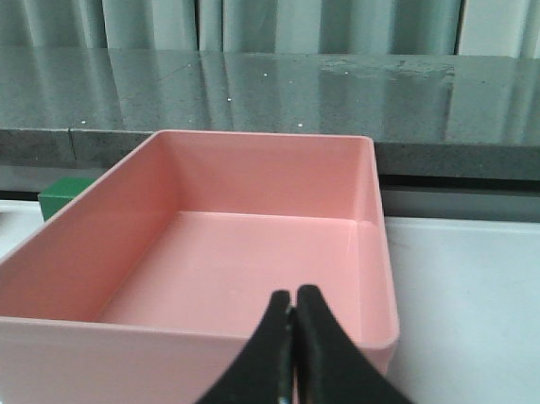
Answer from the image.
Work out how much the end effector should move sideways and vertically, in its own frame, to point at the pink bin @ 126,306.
Left 14.7 cm and down 15.9 cm.
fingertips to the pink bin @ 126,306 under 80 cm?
Yes.
